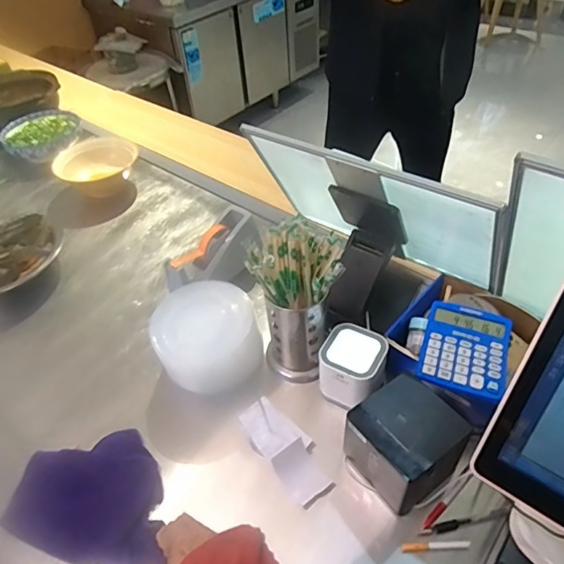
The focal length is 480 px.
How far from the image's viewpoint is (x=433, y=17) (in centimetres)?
124.9

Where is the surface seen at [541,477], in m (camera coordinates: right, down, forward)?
(0.230, 0.174, 0.424)

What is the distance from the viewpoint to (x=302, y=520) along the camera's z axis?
655 mm

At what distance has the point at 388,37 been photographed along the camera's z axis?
1.28 meters

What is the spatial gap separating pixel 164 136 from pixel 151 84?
703 millimetres

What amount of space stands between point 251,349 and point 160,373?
0.16 m

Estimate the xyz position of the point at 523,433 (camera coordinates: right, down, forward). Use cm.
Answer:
(21.5, 13.5, 42.6)

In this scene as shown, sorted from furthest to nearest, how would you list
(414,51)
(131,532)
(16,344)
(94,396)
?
(414,51) → (16,344) → (94,396) → (131,532)

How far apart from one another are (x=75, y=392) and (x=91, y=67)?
1782 mm

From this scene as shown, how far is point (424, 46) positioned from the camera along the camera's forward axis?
1.31 m

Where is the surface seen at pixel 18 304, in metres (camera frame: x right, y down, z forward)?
(-0.556, 0.047, 1.008)

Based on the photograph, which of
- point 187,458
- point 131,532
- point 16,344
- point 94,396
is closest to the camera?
point 131,532

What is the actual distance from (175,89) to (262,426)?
6.422ft

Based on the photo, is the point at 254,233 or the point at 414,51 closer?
the point at 254,233

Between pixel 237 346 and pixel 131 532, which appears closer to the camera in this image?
pixel 131 532

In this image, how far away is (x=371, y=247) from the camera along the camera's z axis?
2.778ft

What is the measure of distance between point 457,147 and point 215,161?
1608 millimetres

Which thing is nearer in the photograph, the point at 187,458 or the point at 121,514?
the point at 121,514

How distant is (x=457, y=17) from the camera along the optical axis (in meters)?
1.27

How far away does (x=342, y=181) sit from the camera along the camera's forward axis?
72.0cm

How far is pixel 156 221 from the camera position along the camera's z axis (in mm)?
1113

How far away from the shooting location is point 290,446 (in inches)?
26.71

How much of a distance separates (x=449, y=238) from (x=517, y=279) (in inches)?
4.49
